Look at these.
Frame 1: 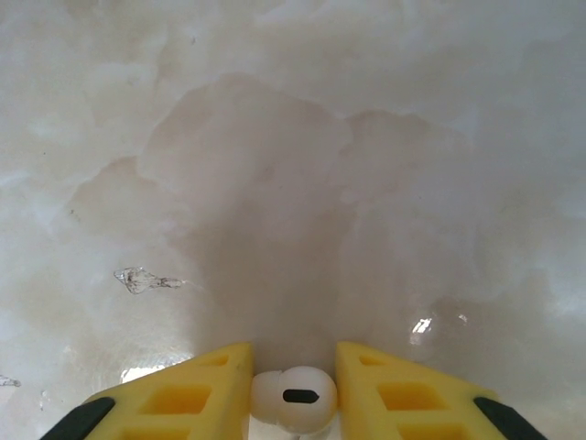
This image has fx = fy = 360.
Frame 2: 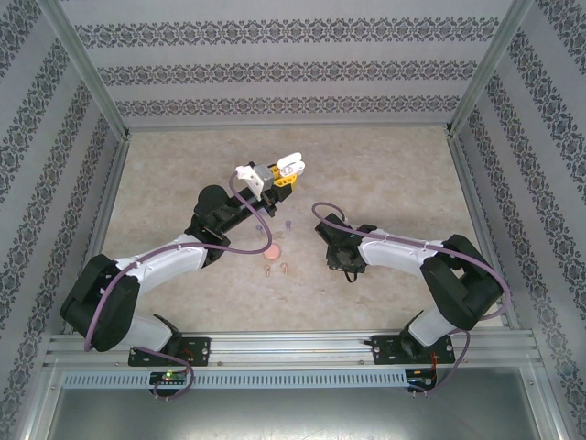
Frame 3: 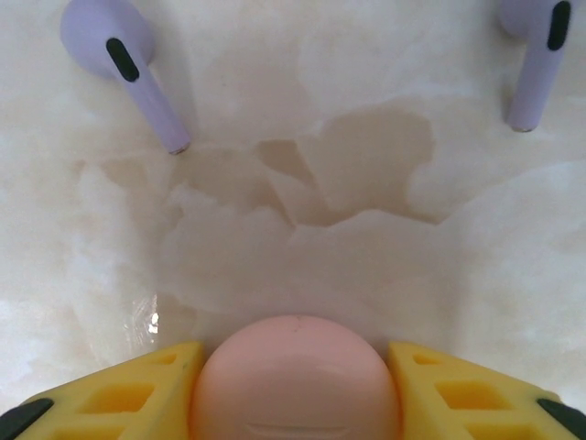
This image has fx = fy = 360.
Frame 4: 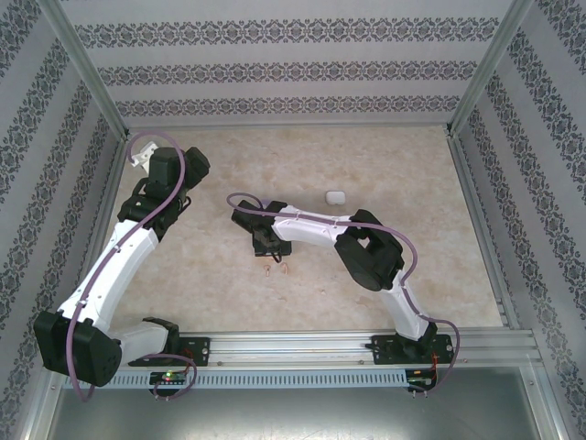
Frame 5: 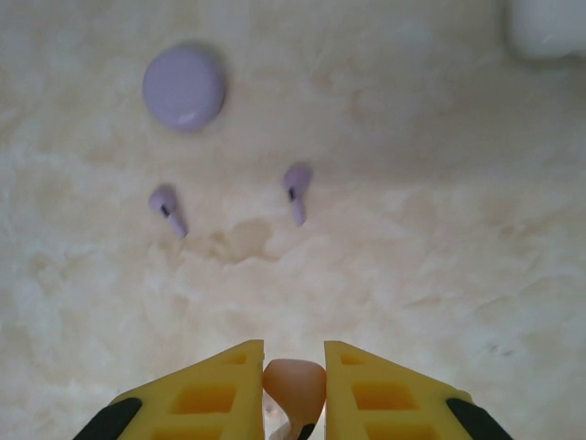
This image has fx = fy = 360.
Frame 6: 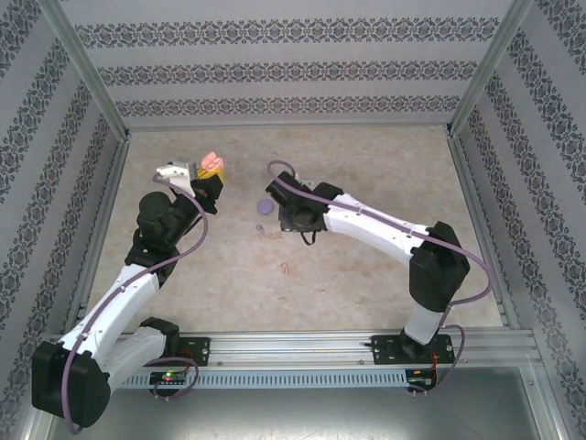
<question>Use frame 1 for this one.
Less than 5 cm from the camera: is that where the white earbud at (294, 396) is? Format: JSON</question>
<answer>{"result": false}</answer>
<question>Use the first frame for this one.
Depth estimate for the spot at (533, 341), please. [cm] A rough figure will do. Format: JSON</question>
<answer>{"result_cm": 9}</answer>
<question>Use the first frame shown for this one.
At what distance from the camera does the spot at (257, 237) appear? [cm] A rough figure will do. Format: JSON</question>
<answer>{"result_cm": 9}</answer>
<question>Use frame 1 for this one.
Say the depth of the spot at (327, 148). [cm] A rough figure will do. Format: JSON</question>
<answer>{"result_cm": 8}</answer>
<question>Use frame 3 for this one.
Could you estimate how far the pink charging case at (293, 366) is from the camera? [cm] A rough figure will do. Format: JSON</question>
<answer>{"result_cm": 8}</answer>
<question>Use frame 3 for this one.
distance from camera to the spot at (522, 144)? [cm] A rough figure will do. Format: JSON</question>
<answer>{"result_cm": 8}</answer>
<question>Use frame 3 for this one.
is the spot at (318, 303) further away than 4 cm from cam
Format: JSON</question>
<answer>{"result": true}</answer>
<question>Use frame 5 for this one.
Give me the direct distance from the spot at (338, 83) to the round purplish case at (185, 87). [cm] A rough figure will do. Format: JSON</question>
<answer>{"result_cm": 9}</answer>
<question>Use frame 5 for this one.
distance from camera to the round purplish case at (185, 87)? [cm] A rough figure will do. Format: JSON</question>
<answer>{"result_cm": 21}</answer>
